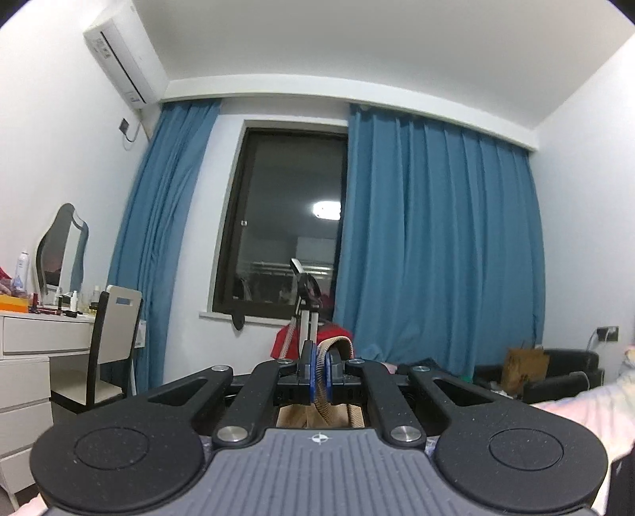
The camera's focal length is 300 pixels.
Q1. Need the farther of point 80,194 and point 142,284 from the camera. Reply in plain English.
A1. Between point 80,194 and point 142,284, the object deeper in the scene is point 142,284.

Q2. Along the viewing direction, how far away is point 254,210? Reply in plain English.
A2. The range from the camera to point 254,210 is 202 cm.

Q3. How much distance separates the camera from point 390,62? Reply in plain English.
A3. From the lens, point 390,62 is about 164 cm away.

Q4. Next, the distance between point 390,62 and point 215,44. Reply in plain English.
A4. Measured in 3D, the distance from point 390,62 to point 215,44 is 124 cm.

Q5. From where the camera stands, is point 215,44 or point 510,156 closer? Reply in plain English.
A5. Measured from the camera, the closer of point 215,44 and point 510,156 is point 215,44.

